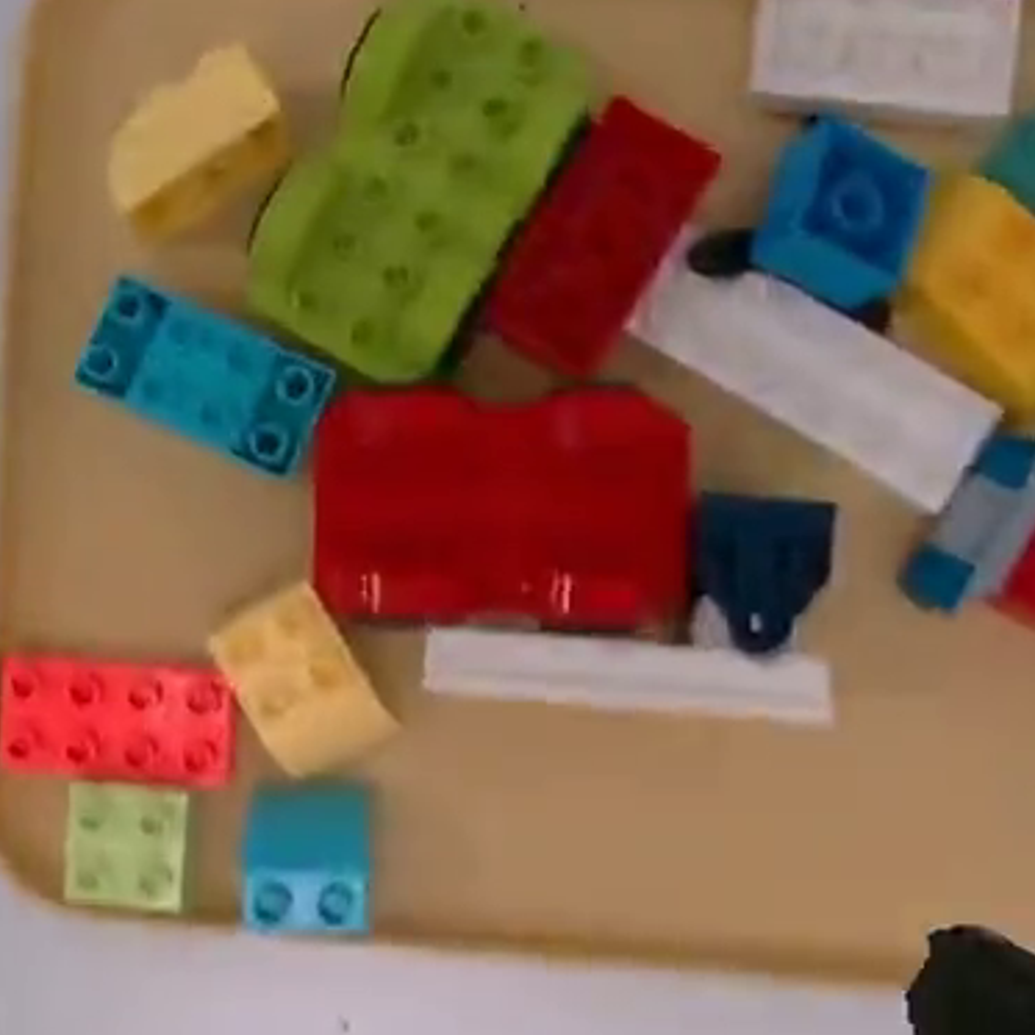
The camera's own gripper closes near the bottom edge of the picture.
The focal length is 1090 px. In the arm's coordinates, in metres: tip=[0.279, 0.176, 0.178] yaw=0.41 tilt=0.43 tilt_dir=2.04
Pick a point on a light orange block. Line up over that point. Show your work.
Light orange block: pixel (301, 678)
Where the gripper would land: (415, 704)
Offset right in the picture ~ -0.030 m
Offset up in the picture ~ 0.009 m
Picture right, in the arm's axes = (cos(yaw), sin(yaw)) = (cos(0.41), sin(0.41)) = (0.917, 0.399)
Picture up, in the arm's axes = (-sin(yaw), cos(yaw)) = (-0.399, 0.917)
Move = offset right * picture right + offset up * picture up = -0.030 * (0.917, 0.399) + 0.009 * (-0.399, 0.917) = (-0.031, -0.004) m
New position = tip + move = (0.279, 0.176) + (-0.031, -0.004) = (0.248, 0.172) m
Length of the move = sqrt((-0.031)**2 + (-0.004)**2) = 0.031 m
Lined up before moving (within 0.02 m)? 0.031 >= 0.02, so no
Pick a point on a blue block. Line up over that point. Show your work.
Blue block: pixel (842, 209)
Where the gripper would land: (415, 704)
Offset right in the picture ~ 0.104 m
Offset up in the picture ~ 0.125 m
Picture right, in the arm's axes = (cos(yaw), sin(yaw)) = (cos(0.41), sin(0.41)) = (0.917, 0.399)
Picture up, in the arm's axes = (-sin(yaw), cos(yaw)) = (-0.399, 0.917)
Move = offset right * picture right + offset up * picture up = 0.104 * (0.917, 0.399) + 0.125 * (-0.399, 0.917) = (0.045, 0.156) m
New position = tip + move = (0.279, 0.176) + (0.045, 0.156) = (0.324, 0.332) m
Length of the move = sqrt(0.045**2 + 0.156**2) = 0.162 m
Lined up before moving (within 0.02 m)? 0.162 >= 0.02, so no
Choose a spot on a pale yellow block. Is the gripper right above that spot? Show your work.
Pale yellow block: pixel (195, 140)
Where the gripper would land: (415, 704)
Offset right in the picture ~ -0.055 m
Offset up in the picture ~ 0.145 m
Picture right, in the arm's axes = (cos(yaw), sin(yaw)) = (cos(0.41), sin(0.41)) = (0.917, 0.399)
Picture up, in the arm's axes = (-sin(yaw), cos(yaw)) = (-0.399, 0.917)
Move = offset right * picture right + offset up * picture up = -0.055 * (0.917, 0.399) + 0.145 * (-0.399, 0.917) = (-0.108, 0.111) m
New position = tip + move = (0.279, 0.176) + (-0.108, 0.111) = (0.171, 0.287) m
Length of the move = sqrt((-0.108)**2 + 0.111**2) = 0.155 m
Lined up (within 0.02 m)? 0.155 >= 0.02, so no
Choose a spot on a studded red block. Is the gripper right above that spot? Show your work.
Studded red block: pixel (115, 720)
Where the gripper would land: (415, 704)
Offset right in the picture ~ -0.082 m
Offset up in the picture ~ -0.003 m
Picture right, in the arm's axes = (cos(yaw), sin(yaw)) = (cos(0.41), sin(0.41)) = (0.917, 0.399)
Picture up, in the arm's axes = (-sin(yaw), cos(yaw)) = (-0.399, 0.917)
Move = offset right * picture right + offset up * picture up = -0.082 * (0.917, 0.399) + (-0.003) * (-0.399, 0.917) = (-0.074, -0.035) m
New position = tip + move = (0.279, 0.176) + (-0.074, -0.035) = (0.205, 0.141) m
Length of the move = sqrt((-0.074)**2 + (-0.035)**2) = 0.082 m
Lined up (within 0.02 m)? 0.082 >= 0.02, so no
